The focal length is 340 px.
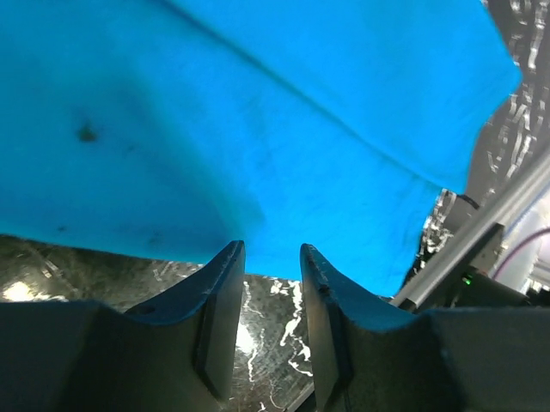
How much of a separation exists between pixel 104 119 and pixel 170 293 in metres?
0.061

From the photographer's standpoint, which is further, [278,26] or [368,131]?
[368,131]

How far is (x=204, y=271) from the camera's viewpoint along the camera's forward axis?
10.7 cm

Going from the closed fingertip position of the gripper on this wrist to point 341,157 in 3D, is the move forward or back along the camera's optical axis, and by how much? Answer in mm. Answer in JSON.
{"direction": "forward", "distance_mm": 39}

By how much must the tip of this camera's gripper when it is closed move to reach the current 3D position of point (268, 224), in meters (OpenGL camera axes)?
(-0.002, 0.011, -0.024)

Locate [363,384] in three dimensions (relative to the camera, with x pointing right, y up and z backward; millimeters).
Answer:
(16, -32, -60)

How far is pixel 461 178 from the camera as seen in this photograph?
0.281m

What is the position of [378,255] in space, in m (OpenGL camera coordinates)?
(0.077, -0.035, -0.250)

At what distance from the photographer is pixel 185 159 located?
0.130 meters

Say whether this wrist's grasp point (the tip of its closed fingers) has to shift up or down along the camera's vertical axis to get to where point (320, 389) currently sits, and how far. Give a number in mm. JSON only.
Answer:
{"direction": "down", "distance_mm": 36}

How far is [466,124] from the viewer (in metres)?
0.250

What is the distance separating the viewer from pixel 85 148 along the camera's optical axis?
10.7 centimetres

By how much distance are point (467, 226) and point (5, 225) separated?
386 mm

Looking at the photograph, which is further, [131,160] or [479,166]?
[479,166]

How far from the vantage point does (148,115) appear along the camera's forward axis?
115 mm

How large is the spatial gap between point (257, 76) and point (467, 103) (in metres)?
0.182

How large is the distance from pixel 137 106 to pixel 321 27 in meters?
0.088

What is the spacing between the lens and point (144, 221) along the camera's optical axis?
129 millimetres

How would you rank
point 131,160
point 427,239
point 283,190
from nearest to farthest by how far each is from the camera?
point 131,160, point 283,190, point 427,239

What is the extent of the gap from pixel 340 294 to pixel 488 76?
0.781 feet

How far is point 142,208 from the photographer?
0.127 m

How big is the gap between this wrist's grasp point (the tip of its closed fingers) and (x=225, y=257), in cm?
3.1

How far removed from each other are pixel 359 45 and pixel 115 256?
0.148 m

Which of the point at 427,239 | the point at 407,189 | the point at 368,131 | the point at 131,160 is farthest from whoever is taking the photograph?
the point at 427,239

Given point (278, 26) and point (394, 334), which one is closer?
point (394, 334)

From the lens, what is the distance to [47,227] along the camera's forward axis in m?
0.111

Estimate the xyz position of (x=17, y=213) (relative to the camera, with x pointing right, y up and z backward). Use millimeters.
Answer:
(-81, -1, -103)
